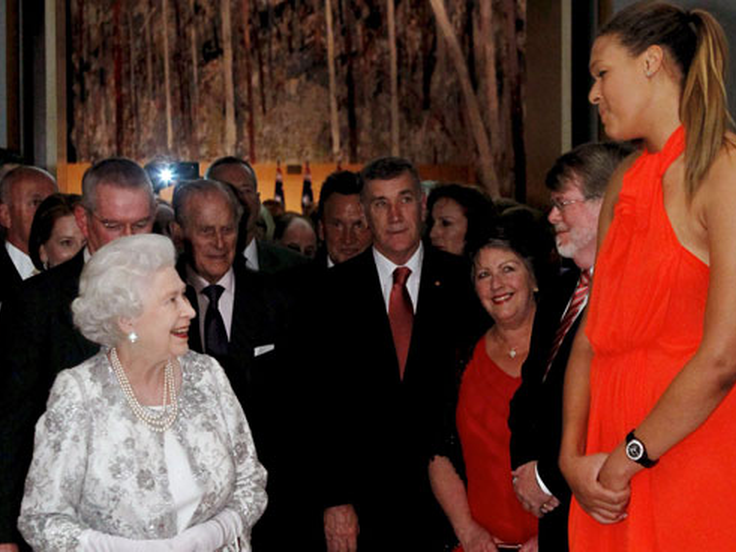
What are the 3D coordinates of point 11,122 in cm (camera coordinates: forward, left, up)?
(672, 201, 87)

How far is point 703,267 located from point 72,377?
4.76 ft

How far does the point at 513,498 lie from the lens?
333 cm

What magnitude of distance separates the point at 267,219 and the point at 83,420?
15.7 feet

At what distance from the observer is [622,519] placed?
2327mm

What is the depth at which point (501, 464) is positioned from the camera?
3.34m

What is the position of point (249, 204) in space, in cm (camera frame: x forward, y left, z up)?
(570, 57, 34)

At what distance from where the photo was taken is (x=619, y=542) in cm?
236

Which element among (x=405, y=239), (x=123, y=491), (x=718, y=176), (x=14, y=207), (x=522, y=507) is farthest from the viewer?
(x=14, y=207)

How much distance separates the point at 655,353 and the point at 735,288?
226mm

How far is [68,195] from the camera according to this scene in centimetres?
471

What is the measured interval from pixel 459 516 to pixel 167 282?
1.18 m

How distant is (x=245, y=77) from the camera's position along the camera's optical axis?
9797 millimetres

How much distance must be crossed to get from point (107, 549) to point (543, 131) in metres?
4.56

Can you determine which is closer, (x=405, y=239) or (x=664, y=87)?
(x=664, y=87)

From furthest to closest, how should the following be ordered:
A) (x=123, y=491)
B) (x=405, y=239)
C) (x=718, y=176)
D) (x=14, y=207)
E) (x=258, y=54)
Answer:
(x=258, y=54), (x=14, y=207), (x=405, y=239), (x=123, y=491), (x=718, y=176)

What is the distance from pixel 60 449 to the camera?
2688mm

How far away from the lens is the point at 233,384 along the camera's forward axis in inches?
128

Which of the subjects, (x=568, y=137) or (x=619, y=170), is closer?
(x=619, y=170)

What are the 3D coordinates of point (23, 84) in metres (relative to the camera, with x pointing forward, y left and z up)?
(6.93, 2.00, 1.11)

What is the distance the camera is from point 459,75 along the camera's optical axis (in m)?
9.33

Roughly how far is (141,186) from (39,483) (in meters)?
1.16

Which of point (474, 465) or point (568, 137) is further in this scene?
point (568, 137)
